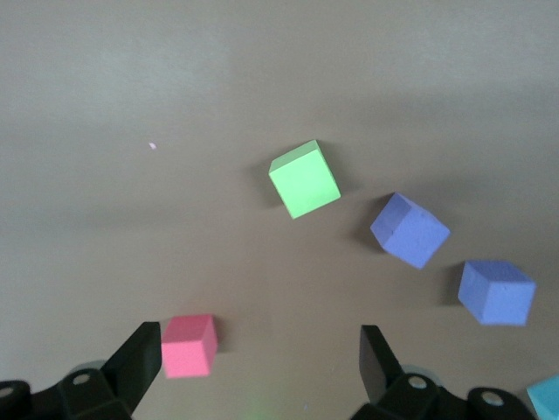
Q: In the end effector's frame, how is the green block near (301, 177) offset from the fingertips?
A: 3.1 cm right; 8.4 cm up; 21.5 cm forward.
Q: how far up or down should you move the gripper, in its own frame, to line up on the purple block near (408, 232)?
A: 2.1 cm up.
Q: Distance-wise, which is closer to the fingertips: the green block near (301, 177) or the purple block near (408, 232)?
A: The green block.
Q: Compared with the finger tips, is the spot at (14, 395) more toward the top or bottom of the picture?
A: Bottom.
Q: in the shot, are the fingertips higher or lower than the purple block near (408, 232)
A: Lower.
